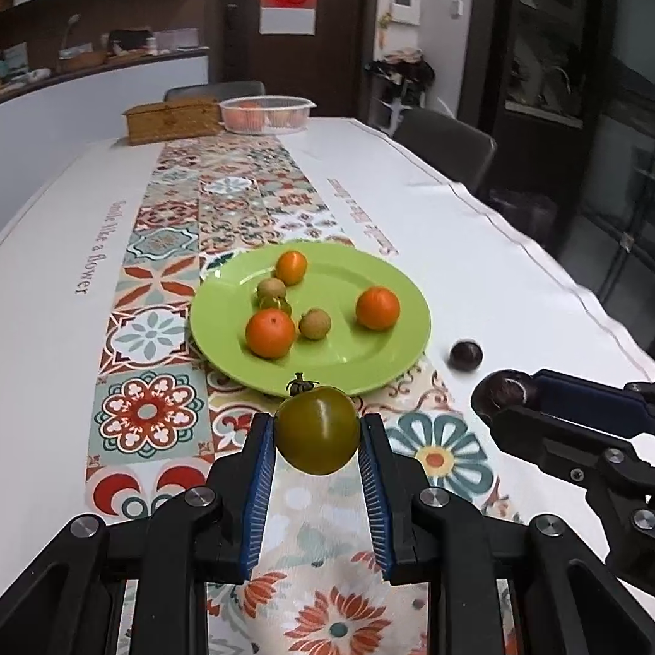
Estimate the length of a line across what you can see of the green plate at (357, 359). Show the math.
True size ≈ 21.7 cm
Endpoints: (190, 319), (429, 317)
Size in the image = sqrt((429 - 190)^2 + (319 - 317)^2) = 239 px
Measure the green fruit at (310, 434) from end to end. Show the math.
True size ≈ 2.7 cm
Endpoints: (277, 448), (358, 415)
Size in the image = sqrt((358 - 277)^2 + (448 - 415)^2) = 87 px
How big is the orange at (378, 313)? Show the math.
True size ≈ 3.9 cm
Endpoints: (378, 286), (378, 330)
Size in the image = 330 - 286 = 44 px
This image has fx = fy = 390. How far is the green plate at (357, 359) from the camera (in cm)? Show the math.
Depth = focal length * true size / size in the image = 390 * 21.7 / 239 = 35.4 cm
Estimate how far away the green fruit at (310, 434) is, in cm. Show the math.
Depth = focal length * true size / size in the image = 390 * 2.7 / 87 = 12.1 cm
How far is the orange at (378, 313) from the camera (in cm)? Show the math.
Depth = focal length * true size / size in the image = 390 * 3.9 / 44 = 34.6 cm
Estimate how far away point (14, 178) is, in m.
1.18
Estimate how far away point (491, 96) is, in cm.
160.5
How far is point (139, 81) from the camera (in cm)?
148.0
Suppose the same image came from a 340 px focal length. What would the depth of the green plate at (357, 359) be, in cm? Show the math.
Depth = focal length * true size / size in the image = 340 * 21.7 / 239 = 30.9 cm
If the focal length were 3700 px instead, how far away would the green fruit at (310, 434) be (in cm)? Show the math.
Depth = focal length * true size / size in the image = 3700 * 2.7 / 87 = 114.8 cm
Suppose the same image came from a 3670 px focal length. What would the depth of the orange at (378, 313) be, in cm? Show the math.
Depth = focal length * true size / size in the image = 3670 * 3.9 / 44 = 325.3 cm
